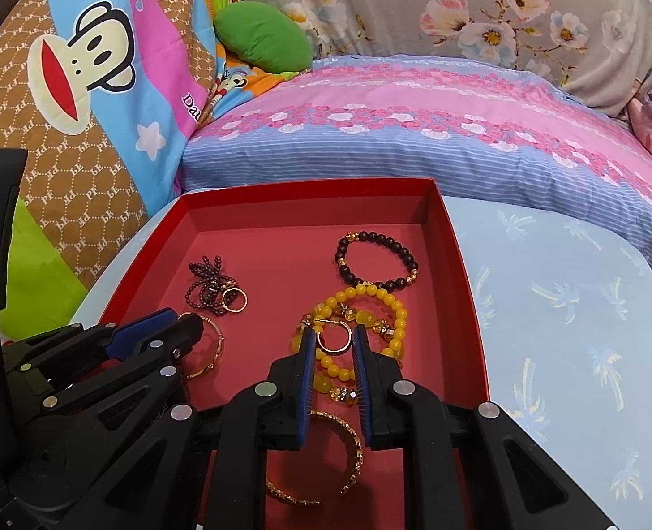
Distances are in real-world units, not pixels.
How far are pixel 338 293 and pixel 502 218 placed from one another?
183mm

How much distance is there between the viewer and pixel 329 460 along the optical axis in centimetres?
12.3

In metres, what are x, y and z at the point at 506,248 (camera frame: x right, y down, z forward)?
(0.158, -0.015, 0.206)

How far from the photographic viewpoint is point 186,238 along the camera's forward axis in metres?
0.255

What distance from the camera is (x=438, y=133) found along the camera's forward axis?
0.306 m

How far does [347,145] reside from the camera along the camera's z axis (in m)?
0.311

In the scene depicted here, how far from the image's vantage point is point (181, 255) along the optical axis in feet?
0.818

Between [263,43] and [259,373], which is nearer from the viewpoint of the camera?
[259,373]

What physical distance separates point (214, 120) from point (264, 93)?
0.577 feet

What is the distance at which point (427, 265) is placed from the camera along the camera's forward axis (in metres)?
0.205

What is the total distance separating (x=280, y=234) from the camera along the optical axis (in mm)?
254

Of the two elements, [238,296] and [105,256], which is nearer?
[238,296]

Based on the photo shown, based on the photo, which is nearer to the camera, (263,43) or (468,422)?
(468,422)

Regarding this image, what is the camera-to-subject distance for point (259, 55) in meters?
0.587

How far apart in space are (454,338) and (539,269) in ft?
0.404

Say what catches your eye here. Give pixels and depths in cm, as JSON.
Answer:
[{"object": "open gold cuff", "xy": [351, 450], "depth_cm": 12.5}]

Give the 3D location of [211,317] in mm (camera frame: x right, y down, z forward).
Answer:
(-90, 40, 201)

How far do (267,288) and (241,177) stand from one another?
233 millimetres
